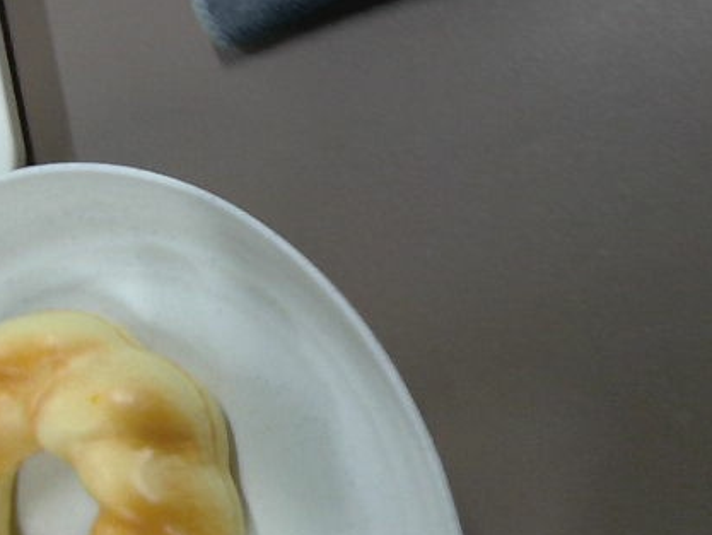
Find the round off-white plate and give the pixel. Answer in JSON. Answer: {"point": [316, 352]}
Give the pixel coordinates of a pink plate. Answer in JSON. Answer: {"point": null}
